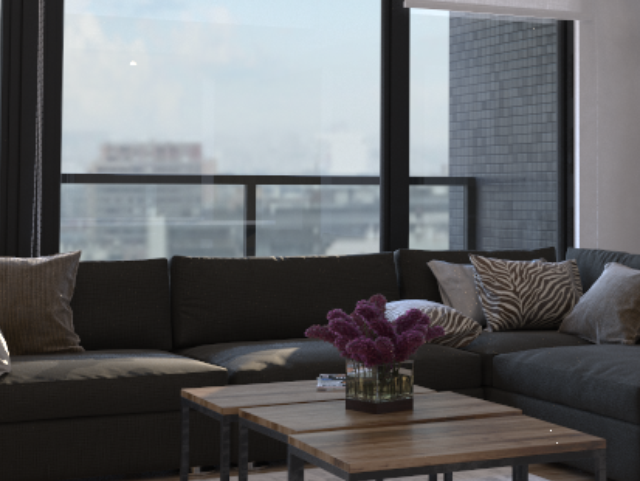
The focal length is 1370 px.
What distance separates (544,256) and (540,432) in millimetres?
2748

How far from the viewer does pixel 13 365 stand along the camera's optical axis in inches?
182

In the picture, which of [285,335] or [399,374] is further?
[285,335]

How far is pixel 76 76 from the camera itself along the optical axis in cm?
582

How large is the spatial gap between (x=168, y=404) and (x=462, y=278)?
1.54 m

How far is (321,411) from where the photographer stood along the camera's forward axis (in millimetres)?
3731

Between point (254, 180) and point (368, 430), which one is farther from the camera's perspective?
point (254, 180)

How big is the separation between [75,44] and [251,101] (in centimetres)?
79

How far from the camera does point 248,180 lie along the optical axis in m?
6.11

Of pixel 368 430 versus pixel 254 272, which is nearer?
pixel 368 430

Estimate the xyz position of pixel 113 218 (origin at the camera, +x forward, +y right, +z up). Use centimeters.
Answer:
(590, -85, 10)

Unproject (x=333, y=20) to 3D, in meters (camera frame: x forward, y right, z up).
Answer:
(6.23, 0.06, 1.00)

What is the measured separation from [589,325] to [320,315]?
1073mm

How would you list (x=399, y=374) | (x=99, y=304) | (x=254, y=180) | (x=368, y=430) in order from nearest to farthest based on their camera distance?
(x=368, y=430)
(x=399, y=374)
(x=99, y=304)
(x=254, y=180)

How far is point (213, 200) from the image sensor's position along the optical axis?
605 centimetres

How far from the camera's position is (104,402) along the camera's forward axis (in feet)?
15.0

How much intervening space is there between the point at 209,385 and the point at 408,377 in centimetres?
114

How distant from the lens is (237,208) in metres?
6.10

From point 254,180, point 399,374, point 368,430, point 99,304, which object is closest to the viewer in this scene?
point 368,430

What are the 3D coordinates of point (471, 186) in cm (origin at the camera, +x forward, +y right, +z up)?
(652, 72, 25)

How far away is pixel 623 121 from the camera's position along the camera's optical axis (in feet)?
22.1

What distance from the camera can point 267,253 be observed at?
615 cm

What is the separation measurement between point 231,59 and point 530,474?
7.89 feet
